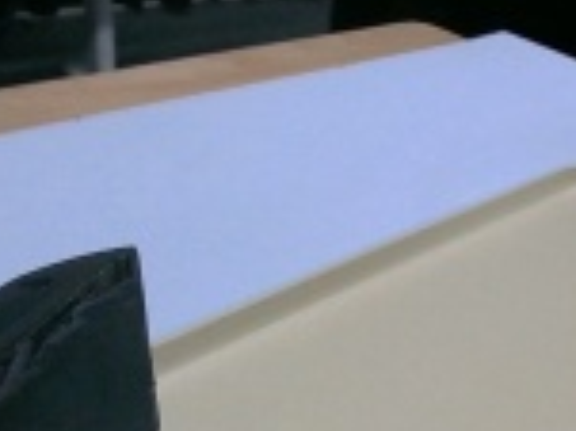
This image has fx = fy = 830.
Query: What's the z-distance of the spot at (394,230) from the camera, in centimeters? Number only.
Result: 41.0
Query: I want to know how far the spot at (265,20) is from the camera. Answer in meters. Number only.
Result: 2.368
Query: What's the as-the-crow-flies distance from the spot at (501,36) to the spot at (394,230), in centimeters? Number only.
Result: 37.0
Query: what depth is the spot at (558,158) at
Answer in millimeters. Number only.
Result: 502
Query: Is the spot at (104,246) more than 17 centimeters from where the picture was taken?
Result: yes
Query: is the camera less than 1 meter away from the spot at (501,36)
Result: yes
